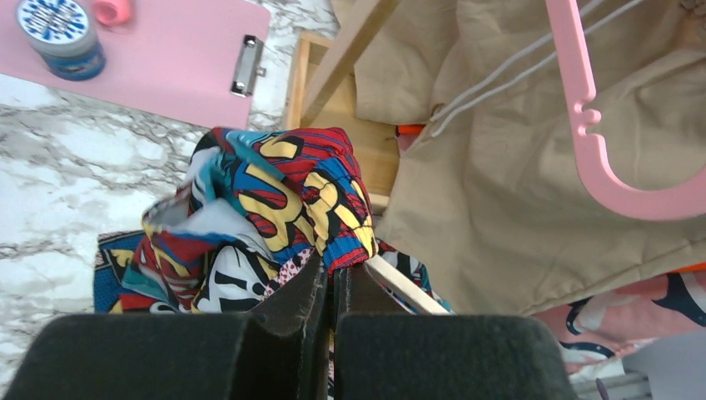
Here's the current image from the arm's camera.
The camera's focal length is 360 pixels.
**Question:** Say which is more distant from the camera: point (448, 23) or point (654, 292). Tell me briefly.
**Answer:** Point (448, 23) lies farther out.

**Question:** Depth-wise, point (688, 378) or point (91, 197): which comes first? Tell me briefly.
**Answer:** Point (91, 197) is the nearer one.

**Question:** depth from camera for point (309, 31)
Roughly is fine. Tell me briefly.
**Answer:** The depth is 58 centimeters.

**Question:** Please report the distance between the lens and point (455, 238). Roughly is fine. Tell me briefly.
**Answer:** Approximately 56 centimeters.

**Question:** Find the depth of point (34, 51). Roughly is fine. Tell me briefly.
**Answer:** It's about 42 centimeters away.

**Question:** how far is it point (309, 31) to point (455, 238)
Roughly is fine. Tell me briefly.
**Answer:** The distance is about 40 centimeters.

